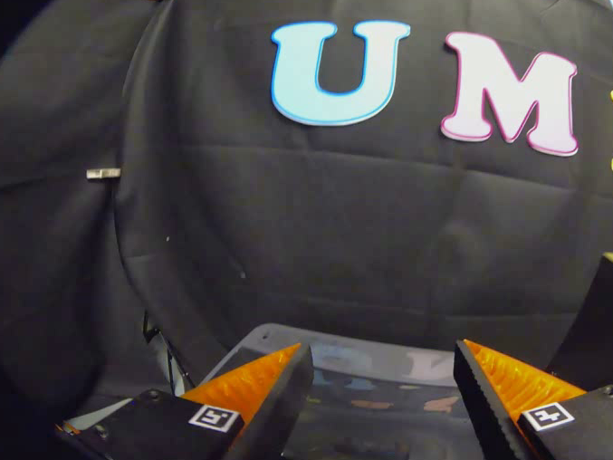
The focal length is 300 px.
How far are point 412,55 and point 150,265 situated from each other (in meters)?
0.769

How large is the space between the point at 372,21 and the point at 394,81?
16.7 centimetres

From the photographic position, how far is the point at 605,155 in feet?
1.133

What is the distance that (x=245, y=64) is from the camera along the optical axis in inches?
20.13

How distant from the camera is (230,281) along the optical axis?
0.604 m

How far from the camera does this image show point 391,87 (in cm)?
44.6

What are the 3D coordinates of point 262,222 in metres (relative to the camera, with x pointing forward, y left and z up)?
(0.557, 0.085, 0.016)

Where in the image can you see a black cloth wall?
(380,203)

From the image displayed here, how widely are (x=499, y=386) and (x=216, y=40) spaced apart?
30.34 inches

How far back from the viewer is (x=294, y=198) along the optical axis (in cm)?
53.1

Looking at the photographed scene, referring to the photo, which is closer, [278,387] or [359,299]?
[278,387]

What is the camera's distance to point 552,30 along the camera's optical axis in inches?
12.30

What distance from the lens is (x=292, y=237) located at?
547 millimetres

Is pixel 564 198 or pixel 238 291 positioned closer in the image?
pixel 564 198

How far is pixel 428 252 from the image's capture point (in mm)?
486

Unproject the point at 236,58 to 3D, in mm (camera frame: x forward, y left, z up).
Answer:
(515, 176, 400)

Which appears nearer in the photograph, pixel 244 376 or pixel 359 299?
pixel 244 376

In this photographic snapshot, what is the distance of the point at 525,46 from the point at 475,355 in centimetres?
63.0
